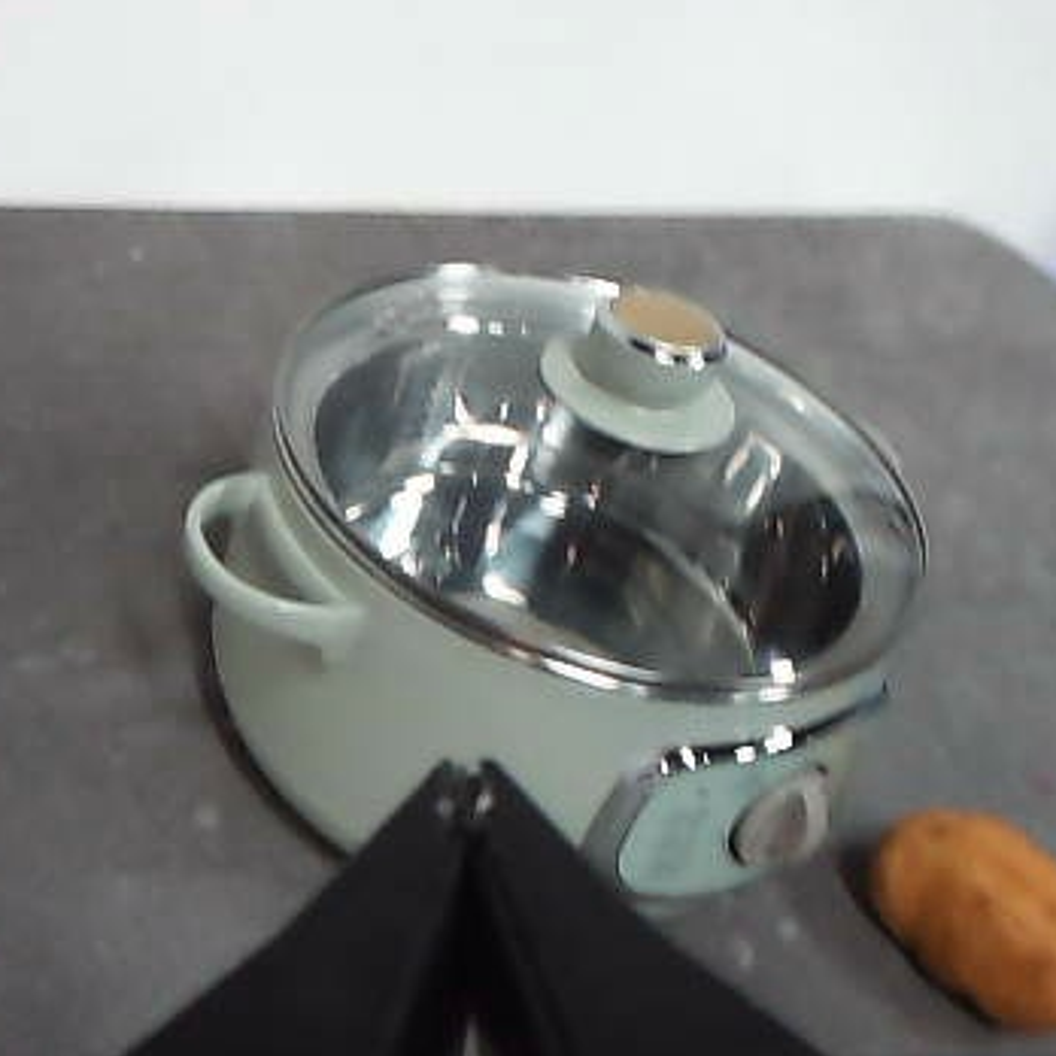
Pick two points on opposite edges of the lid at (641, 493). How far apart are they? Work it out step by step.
Real size: about 23.3 cm
Edges: (286, 355), (908, 597)
Size in pixels = sqrt((908 - 286)^2 + (597 - 355)^2) = 667 px
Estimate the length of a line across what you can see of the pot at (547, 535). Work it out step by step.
Real size: about 23.1 cm
Edges: (190, 513), (892, 635)
Size in pixels = sqrt((892 - 190)^2 + (635 - 513)^2) = 713 px
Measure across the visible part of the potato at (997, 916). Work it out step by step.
Real size: about 6.1 cm
Edges: (936, 978), (1054, 860)
Size in pixels = sqrt((1054 - 936)^2 + (978 - 860)^2) = 167 px
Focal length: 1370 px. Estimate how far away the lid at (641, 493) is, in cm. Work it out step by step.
Depth = focal length * real size / size in pixels = 1370 * 23.3 / 667 = 47.9 cm
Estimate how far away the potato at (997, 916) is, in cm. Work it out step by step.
Depth = focal length * real size / size in pixels = 1370 * 6.1 / 167 = 50.0 cm
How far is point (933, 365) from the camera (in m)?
0.935
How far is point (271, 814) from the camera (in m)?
0.504
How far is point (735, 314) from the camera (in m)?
0.922
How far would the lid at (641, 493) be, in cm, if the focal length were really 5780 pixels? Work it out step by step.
Depth = focal length * real size / size in pixels = 5780 * 23.3 / 667 = 201.9 cm
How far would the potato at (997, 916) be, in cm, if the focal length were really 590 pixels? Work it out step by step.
Depth = focal length * real size / size in pixels = 590 * 6.1 / 167 = 21.6 cm
